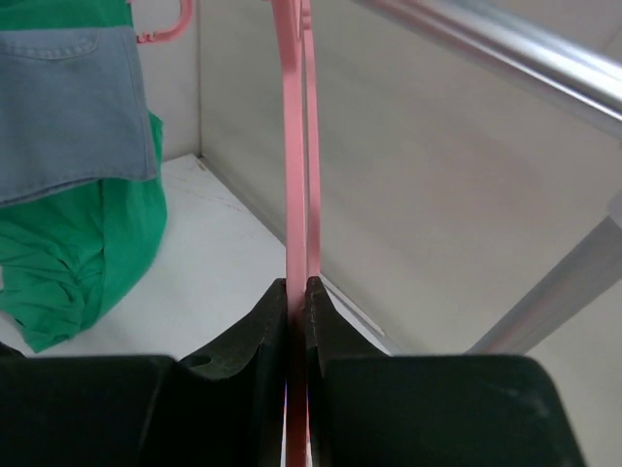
Operator: What's the as-the-crow-flies distance from the spot at pixel (461, 21) to the spot at pixel (209, 236), in inches?
Robot: Roughly 28.2 in in a straight line.
Operator: What's the as-the-crow-flies distance from the spot at pixel (499, 155) to the spot at pixel (272, 329), in inches?
Robot: Roughly 17.7 in in a straight line.
Operator: What's the as-the-crow-flies distance from the spot at pixel (574, 369) to the spot at pixel (194, 149), in inches?
Robot: Roughly 34.9 in in a straight line.
Operator: does the spot at pixel (461, 21) exceed 2 in in distance from the camera
Write 1 for yes and 0 for no.
Robot: 1
Operator: What is the depth value of the spot at pixel (268, 82), in inches?
Robot: 27.1 in.
Operator: how much farther is the spot at pixel (209, 236) compared to the spot at pixel (499, 155)
(Unit: inches)
Robot: That's about 13.6 in.
Operator: Which has the larger depth value, the spot at pixel (574, 369) or the spot at pixel (272, 329)?
Robot: It would be the spot at pixel (574, 369).
